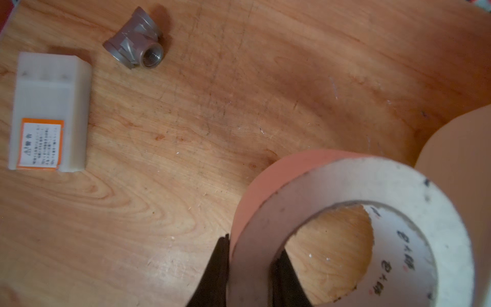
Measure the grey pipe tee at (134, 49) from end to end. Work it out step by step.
Physical size: about 4.4 cm
Endpoints: (122, 63), (156, 26)
Size in pixels = sqrt((156 - 122)^2 + (63 - 26)^2) = 50 px
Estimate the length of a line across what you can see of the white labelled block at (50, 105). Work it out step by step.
Physical size: about 9.4 cm
Endpoints: (46, 170), (54, 54)
Size in pixels = sqrt((54 - 46)^2 + (170 - 54)^2) = 116 px
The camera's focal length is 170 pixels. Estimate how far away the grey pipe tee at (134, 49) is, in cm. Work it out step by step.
Depth = focal length * physical size / size in pixels = 170 * 4.4 / 50 = 15.0 cm
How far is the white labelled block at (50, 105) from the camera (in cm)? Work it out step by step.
Depth = focal length * physical size / size in pixels = 170 * 9.4 / 116 = 13.8 cm
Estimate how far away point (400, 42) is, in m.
0.187
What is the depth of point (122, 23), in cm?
17.2
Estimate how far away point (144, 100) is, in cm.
17.0
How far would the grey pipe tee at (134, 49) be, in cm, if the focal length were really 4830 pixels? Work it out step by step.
Depth = focal length * physical size / size in pixels = 4830 * 4.4 / 50 = 425.0 cm
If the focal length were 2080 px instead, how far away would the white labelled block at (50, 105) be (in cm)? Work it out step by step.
Depth = focal length * physical size / size in pixels = 2080 * 9.4 / 116 = 168.6 cm
